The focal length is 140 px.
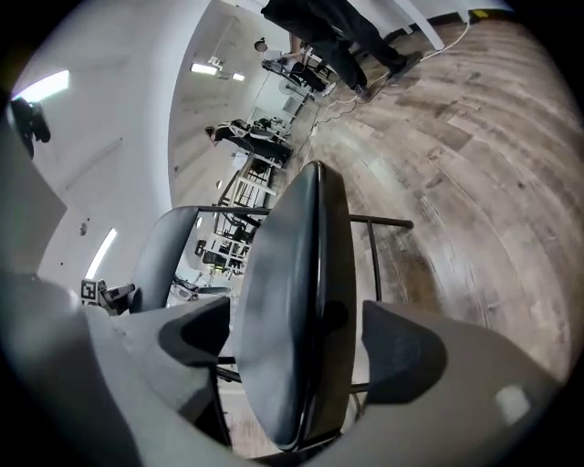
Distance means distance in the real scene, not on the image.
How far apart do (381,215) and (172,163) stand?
11.489ft

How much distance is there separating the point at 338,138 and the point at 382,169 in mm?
717

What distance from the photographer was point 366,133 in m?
0.714

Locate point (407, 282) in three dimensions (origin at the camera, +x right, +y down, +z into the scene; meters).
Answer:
(0.349, 0.154, 0.333)

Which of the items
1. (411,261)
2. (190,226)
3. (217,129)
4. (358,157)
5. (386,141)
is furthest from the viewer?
(217,129)

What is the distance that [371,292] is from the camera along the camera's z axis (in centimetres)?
43.1

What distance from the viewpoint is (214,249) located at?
2.161m

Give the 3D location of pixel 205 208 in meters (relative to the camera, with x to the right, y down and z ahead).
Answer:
(-0.310, -0.084, 0.436)

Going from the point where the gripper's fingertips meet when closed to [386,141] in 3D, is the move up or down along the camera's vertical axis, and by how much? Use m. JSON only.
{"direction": "up", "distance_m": 0.521}

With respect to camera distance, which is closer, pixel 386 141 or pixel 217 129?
pixel 386 141

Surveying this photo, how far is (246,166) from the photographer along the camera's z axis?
2487 millimetres

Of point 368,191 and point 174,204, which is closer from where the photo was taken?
point 368,191

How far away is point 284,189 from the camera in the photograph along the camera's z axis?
6.934 feet

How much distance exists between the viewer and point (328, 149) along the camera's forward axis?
116.3 cm

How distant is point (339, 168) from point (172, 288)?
2.112 m

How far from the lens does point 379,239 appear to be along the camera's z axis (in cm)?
47.7

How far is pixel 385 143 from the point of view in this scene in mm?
558

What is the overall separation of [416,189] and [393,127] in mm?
432

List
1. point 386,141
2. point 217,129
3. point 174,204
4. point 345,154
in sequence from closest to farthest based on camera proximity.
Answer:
1. point 386,141
2. point 345,154
3. point 217,129
4. point 174,204

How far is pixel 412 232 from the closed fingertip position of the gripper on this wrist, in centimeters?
47.9

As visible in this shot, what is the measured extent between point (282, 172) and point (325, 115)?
1.450 metres

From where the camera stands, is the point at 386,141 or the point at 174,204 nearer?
the point at 386,141

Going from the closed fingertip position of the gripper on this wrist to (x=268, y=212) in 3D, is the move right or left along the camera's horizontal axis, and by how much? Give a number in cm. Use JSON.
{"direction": "left", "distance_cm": 6.9}

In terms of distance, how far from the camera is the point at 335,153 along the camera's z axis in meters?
1.009

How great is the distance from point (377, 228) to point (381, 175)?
0.858ft

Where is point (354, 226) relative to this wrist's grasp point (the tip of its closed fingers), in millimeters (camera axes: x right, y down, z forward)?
(295, -78, 504)

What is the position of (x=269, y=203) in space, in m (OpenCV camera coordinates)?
(-0.488, -0.588, 2.808)
